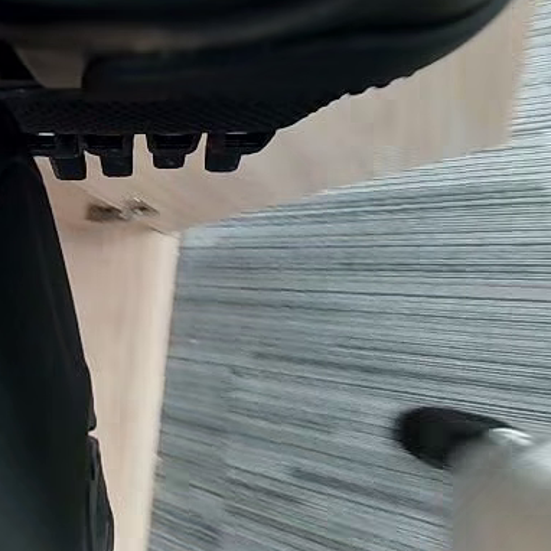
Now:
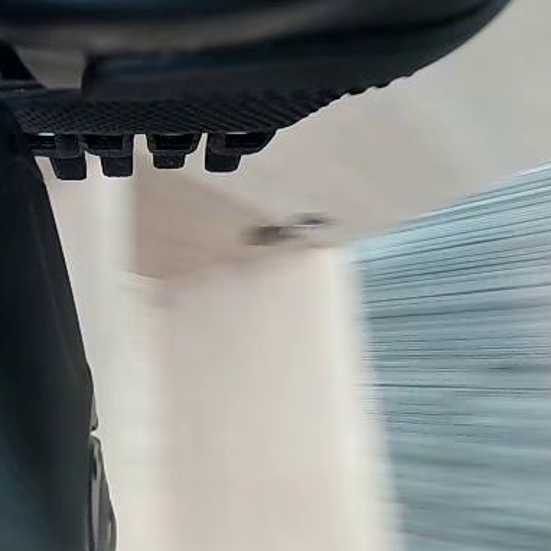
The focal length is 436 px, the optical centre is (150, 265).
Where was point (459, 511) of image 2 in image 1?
[211, 467]
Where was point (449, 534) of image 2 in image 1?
[199, 485]
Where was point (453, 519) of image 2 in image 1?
[205, 474]
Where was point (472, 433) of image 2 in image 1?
[234, 406]
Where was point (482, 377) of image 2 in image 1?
[252, 362]
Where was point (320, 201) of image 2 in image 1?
[139, 191]
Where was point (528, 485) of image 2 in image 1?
[263, 453]
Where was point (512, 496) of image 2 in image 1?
[250, 460]
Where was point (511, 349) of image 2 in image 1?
[277, 343]
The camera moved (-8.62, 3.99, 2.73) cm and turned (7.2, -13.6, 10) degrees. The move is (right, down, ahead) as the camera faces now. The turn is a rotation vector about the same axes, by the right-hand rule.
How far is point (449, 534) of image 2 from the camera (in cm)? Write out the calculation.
Match in image 1: (199, 485)
Lens distortion: small
Without the rotation = (199, 485) rotated by (-7.2, 13.6, -10) degrees = (367, 554)
Shift in x = 367 - 449 = -82 px
Pixels from centre = 367 - 150 = 217 px
Depth = (focal length * move right - pixels from centre * move ahead) / shift = (436 * (-8.62) - 217 * 2.73) / (-82) = (-3758.32 - 592.41) / (-82) = -4350.73 / (-82) = 53.1 cm
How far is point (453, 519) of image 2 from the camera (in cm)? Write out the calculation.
Match in image 1: (205, 474)
Lens distortion: small
Without the rotation = (205, 474) rotated by (-7.2, 13.6, -10) degrees = (371, 540)
Shift in x = 371 - 453 = -82 px
Pixels from centre = 371 - 150 = 221 px
Depth = (focal length * move right - pixels from centre * move ahead) / shift = (436 * (-8.62) - 221 * 2.73) / (-82) = (-3758.32 - 603.33) / (-82) = -4361.65 / (-82) = 53.2 cm
